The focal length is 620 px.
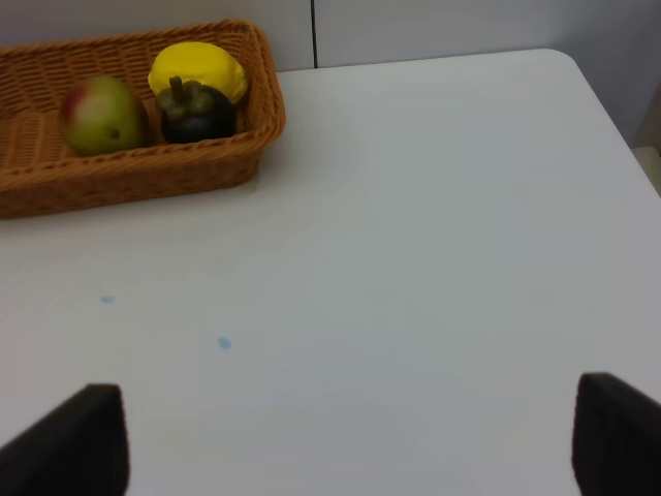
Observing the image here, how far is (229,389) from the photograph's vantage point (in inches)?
16.29

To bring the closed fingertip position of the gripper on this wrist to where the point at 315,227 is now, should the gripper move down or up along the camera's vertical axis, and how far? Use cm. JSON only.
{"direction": "up", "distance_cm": 5.1}

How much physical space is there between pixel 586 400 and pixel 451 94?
545mm

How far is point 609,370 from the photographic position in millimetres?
415

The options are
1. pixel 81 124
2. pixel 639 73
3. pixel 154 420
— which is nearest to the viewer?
pixel 154 420

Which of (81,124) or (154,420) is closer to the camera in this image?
(154,420)

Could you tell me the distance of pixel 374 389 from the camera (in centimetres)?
41.0

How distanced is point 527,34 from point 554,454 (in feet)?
1.50

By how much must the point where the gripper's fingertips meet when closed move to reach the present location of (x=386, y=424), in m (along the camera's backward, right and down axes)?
(-0.274, 0.031, 0.078)

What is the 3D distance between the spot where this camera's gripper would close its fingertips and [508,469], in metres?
0.29

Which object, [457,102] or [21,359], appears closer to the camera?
[21,359]

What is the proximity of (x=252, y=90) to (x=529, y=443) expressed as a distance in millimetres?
392

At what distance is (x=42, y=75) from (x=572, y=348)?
0.54m

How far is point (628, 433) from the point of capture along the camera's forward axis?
9.9 centimetres

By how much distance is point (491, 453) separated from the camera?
0.38 m

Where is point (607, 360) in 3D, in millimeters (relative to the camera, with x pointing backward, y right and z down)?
(-419, 185, 72)

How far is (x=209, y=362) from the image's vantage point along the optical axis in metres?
0.43

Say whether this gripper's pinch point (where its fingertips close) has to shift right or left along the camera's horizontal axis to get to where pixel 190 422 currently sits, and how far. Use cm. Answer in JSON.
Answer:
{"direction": "left", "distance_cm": 9.4}

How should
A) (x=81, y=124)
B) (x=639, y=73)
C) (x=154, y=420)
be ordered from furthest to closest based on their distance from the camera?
1. (x=639, y=73)
2. (x=81, y=124)
3. (x=154, y=420)

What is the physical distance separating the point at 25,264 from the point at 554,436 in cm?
40.4

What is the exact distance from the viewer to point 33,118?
0.61m

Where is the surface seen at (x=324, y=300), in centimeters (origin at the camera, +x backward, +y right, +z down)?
(-45.9, -0.4, 3.6)

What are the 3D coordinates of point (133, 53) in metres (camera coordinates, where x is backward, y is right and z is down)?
(-0.619, -0.194, -0.196)

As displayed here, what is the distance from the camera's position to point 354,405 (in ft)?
1.32

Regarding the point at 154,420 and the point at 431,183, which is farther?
the point at 431,183

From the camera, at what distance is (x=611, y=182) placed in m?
0.53

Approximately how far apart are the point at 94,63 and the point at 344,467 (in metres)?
0.46
